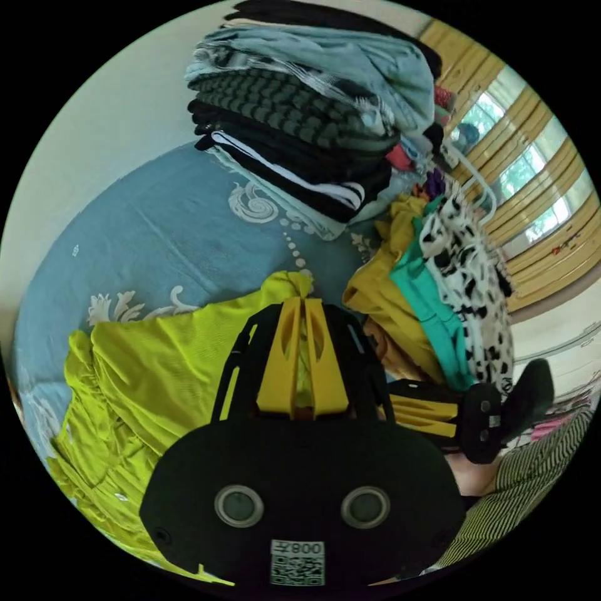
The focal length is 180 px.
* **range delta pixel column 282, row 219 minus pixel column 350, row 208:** 3.9 cm.
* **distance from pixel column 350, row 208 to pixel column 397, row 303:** 15.1 cm.
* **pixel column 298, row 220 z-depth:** 27.3 cm.
